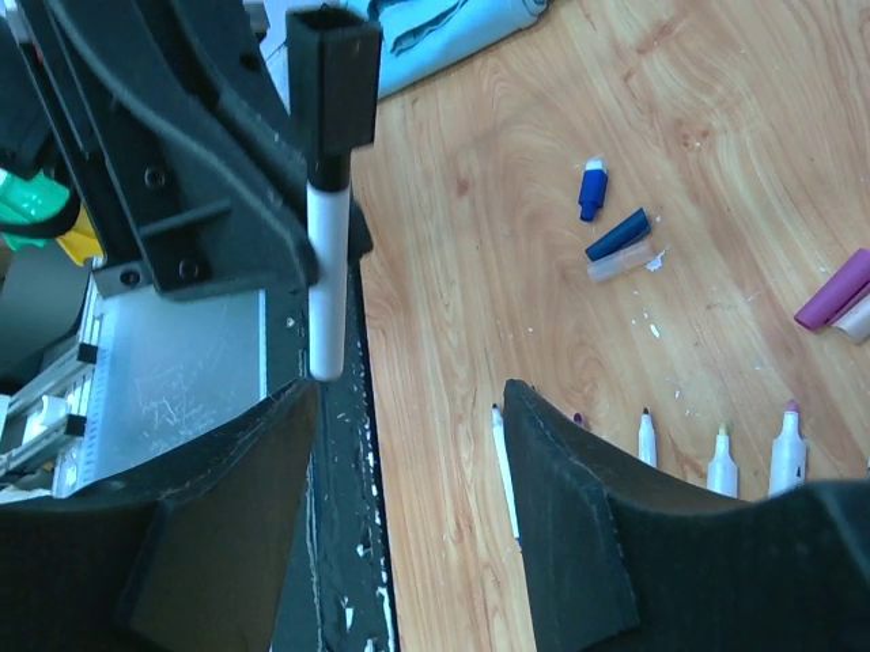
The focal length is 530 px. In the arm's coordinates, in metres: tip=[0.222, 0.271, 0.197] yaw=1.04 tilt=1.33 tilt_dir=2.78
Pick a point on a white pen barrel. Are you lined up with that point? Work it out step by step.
White pen barrel: at (328, 207)
Where the gripper would land if it went straight down: (613, 467)
Error right in the picture ~ 0.018 m, ignoring height (the point only appears left of the landing spot because of the viewpoint)
Error up in the picture ~ 0.025 m
Picture right, in the arm's axes = (cos(yaw), sin(yaw)) = (cos(1.04), sin(1.04)) = (0.506, 0.862)
Picture up, in the arm's axes = (-sin(yaw), cos(yaw)) = (-0.862, 0.506)
Move = error right * picture right + error up * picture up = 0.018 * (0.506, 0.862) + 0.025 * (-0.862, 0.506) = (-0.012, 0.028) m
New position = tip + move = (0.222, 0.271) + (-0.012, 0.028) = (0.210, 0.299) m
Distance to move = sqrt((-0.012)**2 + 0.028**2) = 0.030 m
Lined up (within 0.02 m)? 0.030 >= 0.02, so no
